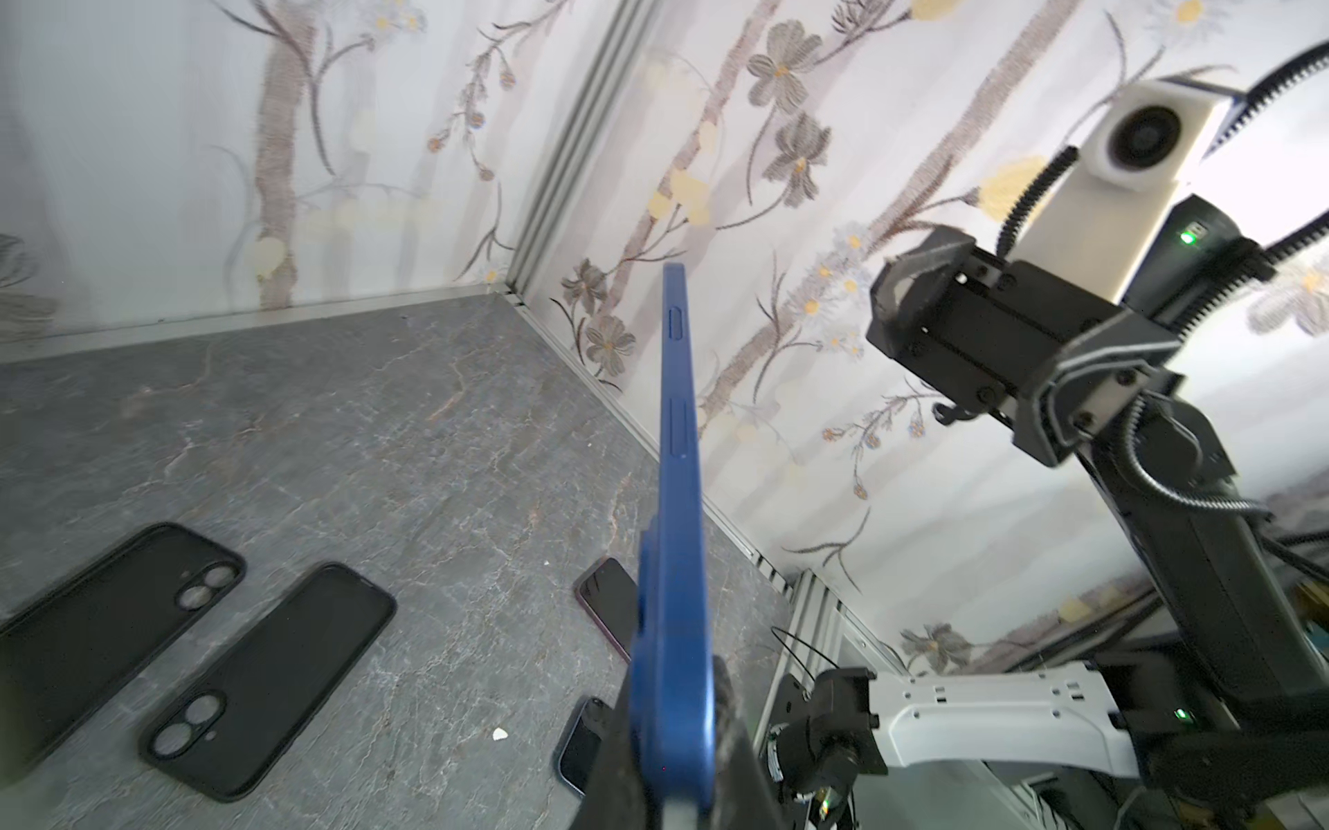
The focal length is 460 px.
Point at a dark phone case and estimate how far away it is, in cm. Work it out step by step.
Location: (274, 678)
Edge pixels: (230, 647), (314, 716)
Span in the image = √((314 - 230)² + (716 - 647)²) = 109 px
True span ≈ 7.7 cm
Distance = focal length × true span / span in the image = 460 × 7.7 / 109 = 32.5 cm
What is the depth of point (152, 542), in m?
0.351
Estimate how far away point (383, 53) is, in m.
0.483
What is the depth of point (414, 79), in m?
0.525
